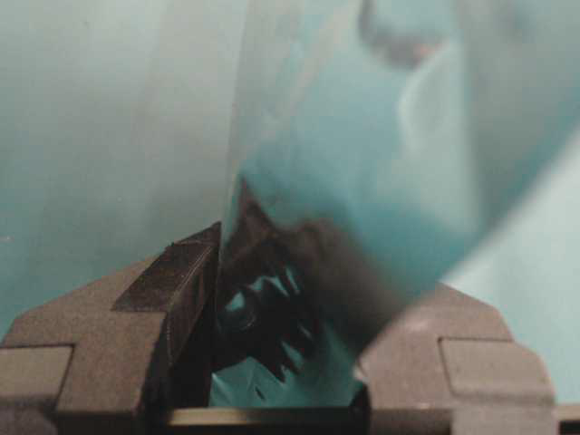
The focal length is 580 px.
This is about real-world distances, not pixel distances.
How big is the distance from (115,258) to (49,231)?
0.078ft

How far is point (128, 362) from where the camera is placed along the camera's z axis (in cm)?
8.6

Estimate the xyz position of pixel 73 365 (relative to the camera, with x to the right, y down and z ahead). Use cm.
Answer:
(-3.0, 2.3, 8.5)

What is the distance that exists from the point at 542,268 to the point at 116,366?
0.19 m

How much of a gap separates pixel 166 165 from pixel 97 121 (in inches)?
1.16

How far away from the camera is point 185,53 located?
0.719 feet

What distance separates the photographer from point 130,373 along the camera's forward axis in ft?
0.27

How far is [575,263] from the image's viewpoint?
8.79 inches

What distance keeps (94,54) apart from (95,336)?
0.488 ft

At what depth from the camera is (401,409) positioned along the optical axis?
79 millimetres

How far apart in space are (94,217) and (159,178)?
26mm

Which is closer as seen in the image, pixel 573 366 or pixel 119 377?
pixel 119 377

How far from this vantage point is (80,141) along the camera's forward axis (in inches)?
8.11

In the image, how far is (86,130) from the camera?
0.21m

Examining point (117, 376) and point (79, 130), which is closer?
point (117, 376)

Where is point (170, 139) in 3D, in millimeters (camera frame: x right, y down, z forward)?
(-40, -27, 212)

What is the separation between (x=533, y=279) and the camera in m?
0.22

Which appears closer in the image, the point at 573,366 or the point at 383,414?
the point at 383,414

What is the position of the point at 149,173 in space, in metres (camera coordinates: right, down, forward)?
(-0.047, -0.014, 0.207)

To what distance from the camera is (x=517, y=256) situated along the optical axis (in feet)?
0.73

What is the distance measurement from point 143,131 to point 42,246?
2.12 inches
